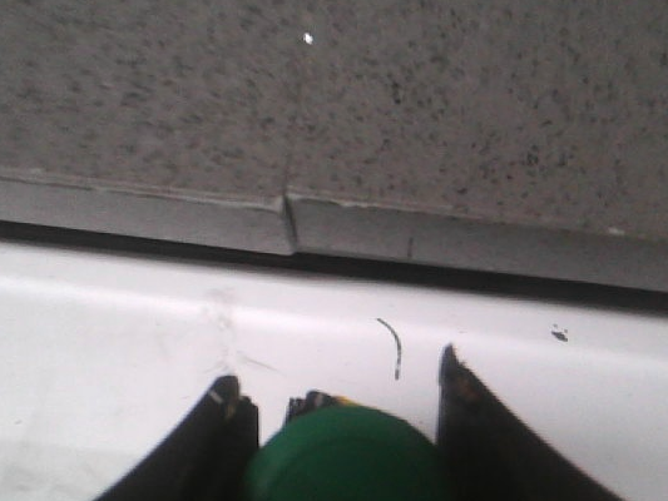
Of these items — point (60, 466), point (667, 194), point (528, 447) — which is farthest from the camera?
point (60, 466)

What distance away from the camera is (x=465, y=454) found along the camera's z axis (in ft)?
0.309

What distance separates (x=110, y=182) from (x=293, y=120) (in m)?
0.057

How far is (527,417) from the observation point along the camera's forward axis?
247 millimetres

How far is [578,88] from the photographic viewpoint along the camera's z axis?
19.0cm

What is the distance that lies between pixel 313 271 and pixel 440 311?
2.23 inches

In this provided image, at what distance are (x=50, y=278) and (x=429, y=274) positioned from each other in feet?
0.535

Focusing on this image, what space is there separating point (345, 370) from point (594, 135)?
130 millimetres

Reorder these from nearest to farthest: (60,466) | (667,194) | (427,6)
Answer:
(667,194) → (427,6) → (60,466)

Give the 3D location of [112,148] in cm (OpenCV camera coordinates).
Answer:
(-6.6, -3.0, 18.5)

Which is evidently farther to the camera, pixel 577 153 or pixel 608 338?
pixel 608 338

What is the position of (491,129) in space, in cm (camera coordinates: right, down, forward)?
(4.7, -3.6, 18.5)

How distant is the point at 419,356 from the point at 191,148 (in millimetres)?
129

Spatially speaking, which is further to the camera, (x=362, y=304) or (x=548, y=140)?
(x=362, y=304)

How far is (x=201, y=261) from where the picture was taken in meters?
0.270

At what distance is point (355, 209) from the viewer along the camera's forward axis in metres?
0.183

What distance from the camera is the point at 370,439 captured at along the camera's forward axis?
100mm

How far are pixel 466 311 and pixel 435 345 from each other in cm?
2.0

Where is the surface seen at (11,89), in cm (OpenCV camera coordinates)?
(-9.9, -4.9, 19.1)

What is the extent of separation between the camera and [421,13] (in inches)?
7.81

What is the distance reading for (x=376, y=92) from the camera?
7.46 inches

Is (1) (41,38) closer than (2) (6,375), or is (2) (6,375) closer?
(1) (41,38)

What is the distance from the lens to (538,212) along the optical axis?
0.177 meters
